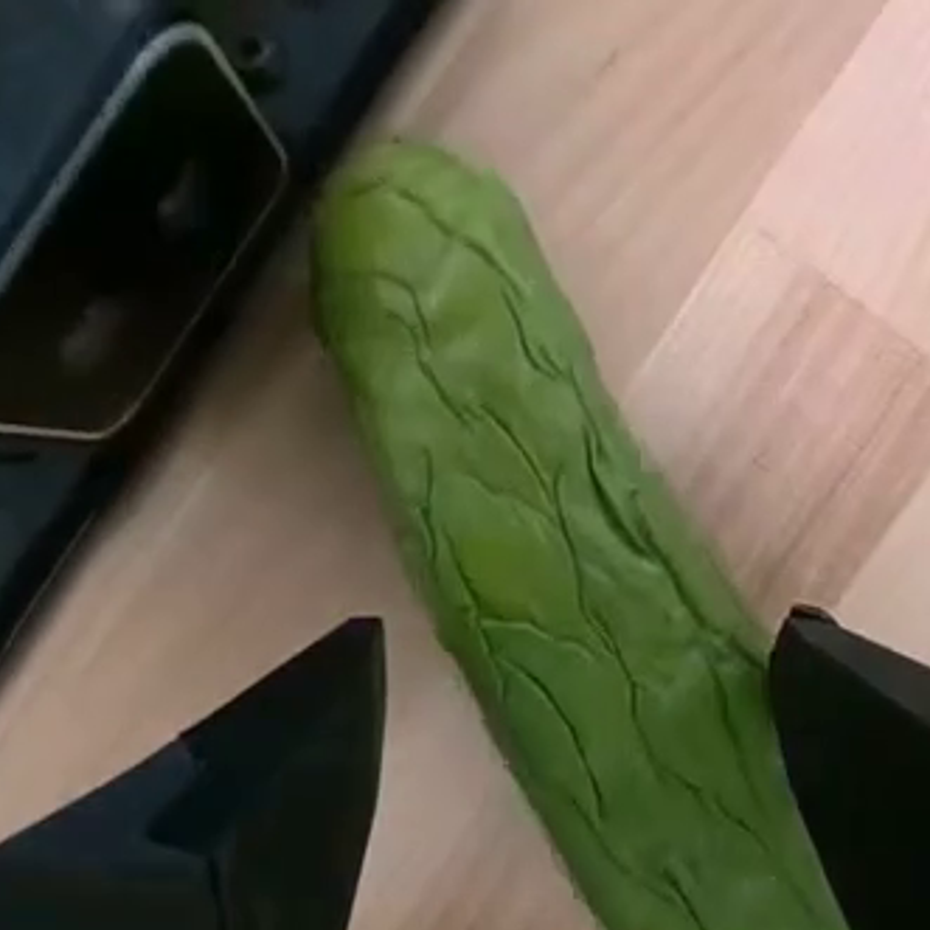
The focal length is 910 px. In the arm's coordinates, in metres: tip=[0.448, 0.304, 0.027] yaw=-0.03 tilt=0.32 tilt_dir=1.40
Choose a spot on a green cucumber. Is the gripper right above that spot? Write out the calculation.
Green cucumber: pixel (563, 619)
Spot straight below the gripper: (598, 657)
Gap right in the picture ≈ -0.005 m
Gap up in the picture ≈ 0.005 m
Picture right, in the arm's axes = (cos(yaw), sin(yaw)) = (cos(-0.03), sin(-0.03)) = (1.000, -0.030)
Picture up, in the arm's axes = (-sin(yaw), cos(yaw)) = (0.030, 1.000)
Move = gap right · picture right + gap up · picture up = -0.005 · (1.000, -0.030) + 0.005 · (0.030, 1.000) = (-0.005, 0.005) m
Target = tip + move = (0.448, 0.304) + (-0.005, 0.005) = (0.443, 0.309) m
Length of the move = √((-0.005)² + 0.005²) = 0.007 m
Lined up (within 0.02 m)? 0.007 < 0.02, so yes
